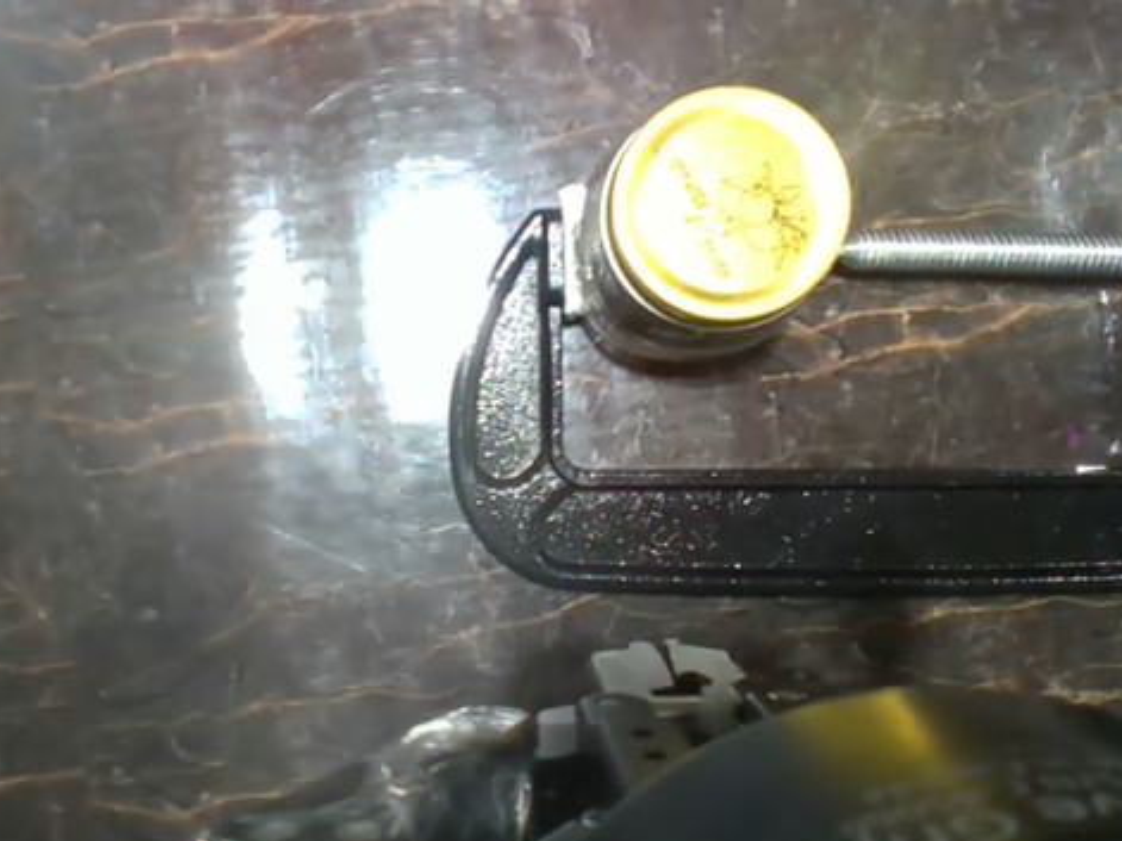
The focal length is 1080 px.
**Estimate the lid's real width, not how big it looks in the image. I need it in cm. Digits only.**
7.1

